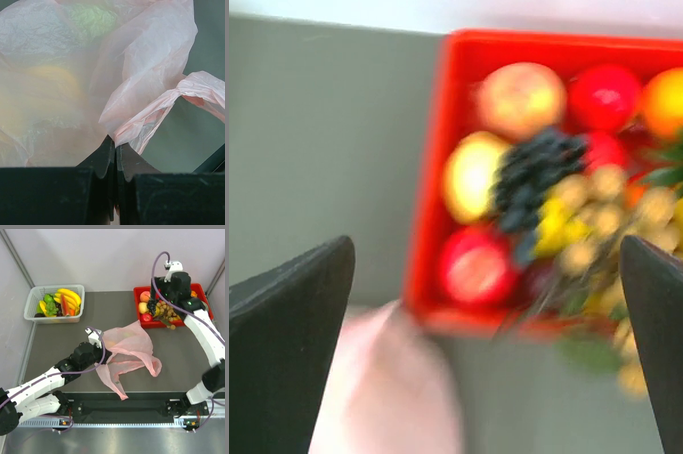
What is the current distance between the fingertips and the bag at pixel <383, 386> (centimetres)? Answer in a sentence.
The bag at pixel <383, 386> is 23.1 cm away.
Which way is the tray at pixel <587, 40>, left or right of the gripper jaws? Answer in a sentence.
I'm going with right.
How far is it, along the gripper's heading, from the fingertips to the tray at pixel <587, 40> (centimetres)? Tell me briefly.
Around 32.0 cm forward.
